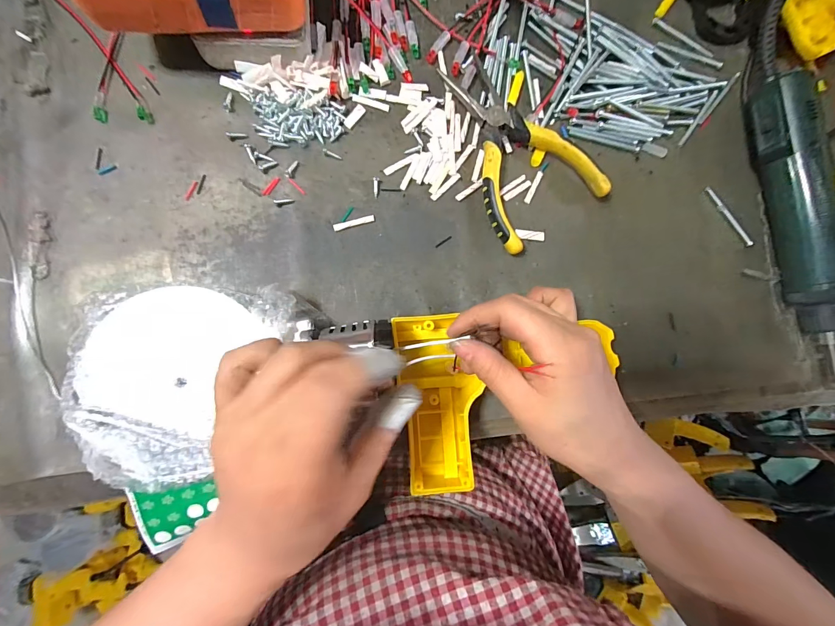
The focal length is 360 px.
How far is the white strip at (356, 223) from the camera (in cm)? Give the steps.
Edge pixels: (333, 229), (374, 217)
Actual size parallel to the image plane: about 3.1 cm
Apparent size = sqrt((374 - 333)^2 + (229 - 217)^2) = 43 px
Distance from the camera = focal length * actual size / apparent size = 360 * 3.1 / 43 = 26.0 cm
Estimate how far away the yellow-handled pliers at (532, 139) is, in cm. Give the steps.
Edge pixels: (437, 69), (609, 193)
Actual size parallel to the image plane: about 16.4 cm
Apparent size = sqrt((609 - 437)^2 + (193 - 69)^2) = 212 px
Distance from the camera = focal length * actual size / apparent size = 360 * 16.4 / 212 = 27.8 cm
